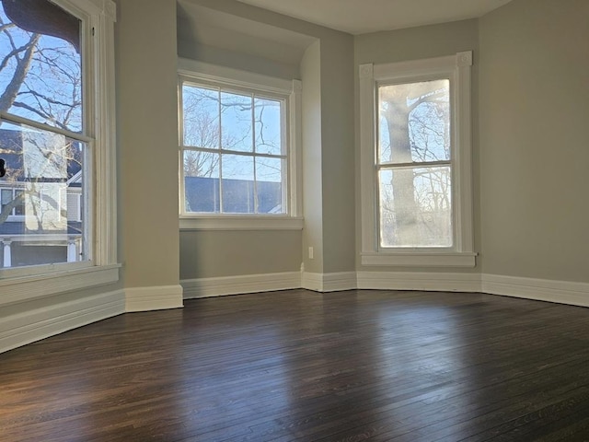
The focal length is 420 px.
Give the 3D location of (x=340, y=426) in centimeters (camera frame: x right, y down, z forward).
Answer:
(15, 67, 138)

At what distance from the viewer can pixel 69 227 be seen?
2.84 meters

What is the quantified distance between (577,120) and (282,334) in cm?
294

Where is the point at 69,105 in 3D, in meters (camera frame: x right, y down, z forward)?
(-1.53, -0.78, 2.87)

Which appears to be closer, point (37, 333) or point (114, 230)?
point (37, 333)

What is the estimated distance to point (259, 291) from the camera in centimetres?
420

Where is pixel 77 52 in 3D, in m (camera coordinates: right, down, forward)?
(-1.50, -1.17, 2.93)

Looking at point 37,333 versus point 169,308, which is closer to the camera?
point 37,333

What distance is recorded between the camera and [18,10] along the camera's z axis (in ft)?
8.19

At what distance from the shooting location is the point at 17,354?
2238 mm

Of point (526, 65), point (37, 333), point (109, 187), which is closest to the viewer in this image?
point (37, 333)

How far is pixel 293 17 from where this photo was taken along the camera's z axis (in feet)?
13.3

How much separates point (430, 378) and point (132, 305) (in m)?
2.36

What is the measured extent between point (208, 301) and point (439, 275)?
7.40ft

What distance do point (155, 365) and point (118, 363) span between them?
0.19m

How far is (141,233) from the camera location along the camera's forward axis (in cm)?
331

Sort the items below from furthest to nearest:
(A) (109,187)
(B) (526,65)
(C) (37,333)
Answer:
1. (B) (526,65)
2. (A) (109,187)
3. (C) (37,333)

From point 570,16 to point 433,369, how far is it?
325 cm

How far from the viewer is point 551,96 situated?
11.8 feet

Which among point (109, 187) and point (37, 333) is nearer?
point (37, 333)

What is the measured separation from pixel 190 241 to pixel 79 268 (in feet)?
3.73

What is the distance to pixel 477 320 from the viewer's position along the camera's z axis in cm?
288

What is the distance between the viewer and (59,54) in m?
2.78
